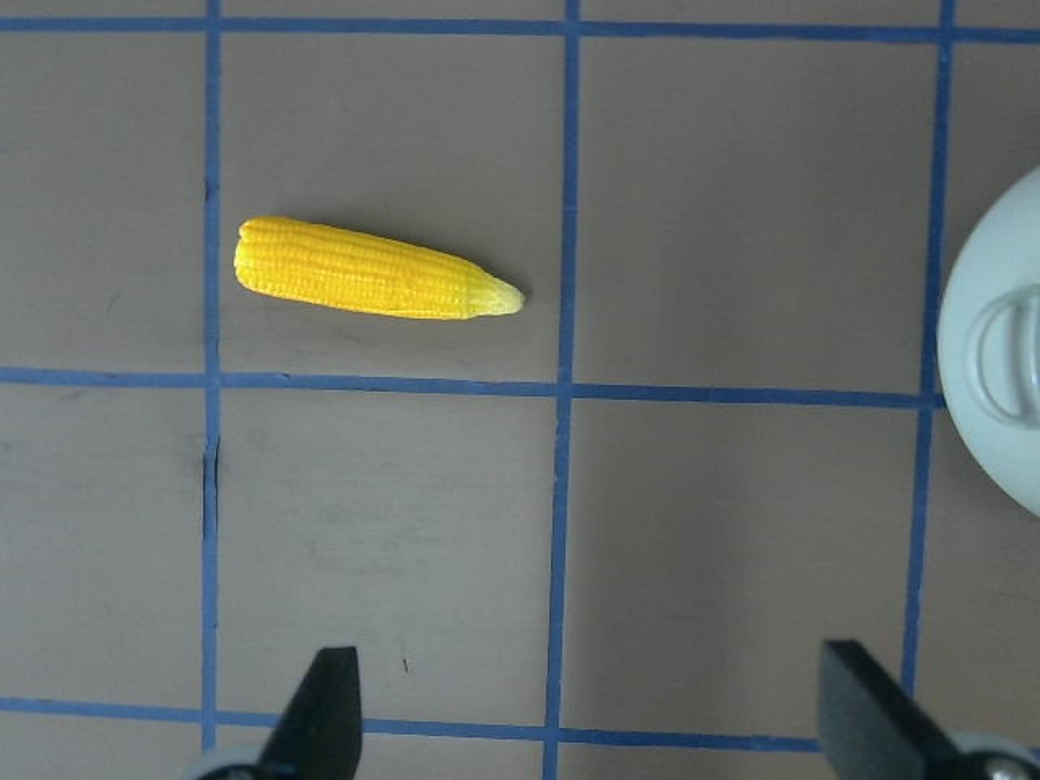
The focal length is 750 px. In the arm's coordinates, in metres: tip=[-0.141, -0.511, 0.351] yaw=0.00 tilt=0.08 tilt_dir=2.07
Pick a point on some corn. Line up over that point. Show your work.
Corn: pixel (286, 259)
Going straight down, the gripper lands at: (562, 457)
Error right in the image ≈ -0.167 m
Error up in the image ≈ 0.129 m
Image right, in the arm's axes = (cos(yaw), sin(yaw)) = (cos(0.00), sin(0.00)) = (1.000, 0.000)
Image up, in the arm's axes = (-sin(yaw), cos(yaw)) = (0.000, 1.000)
Move = error right × image right + error up × image up = -0.167 × (1.000, 0.000) + 0.129 × (0.000, 1.000) = (-0.167, 0.129) m
Goal = tip + move = (-0.141, -0.511) + (-0.167, 0.129) = (-0.308, -0.382) m
Length of the move = √((-0.167)² + 0.129²) = 0.211 m
Already lined up (within 0.02 m)? 0.211 ≥ 0.02, so no
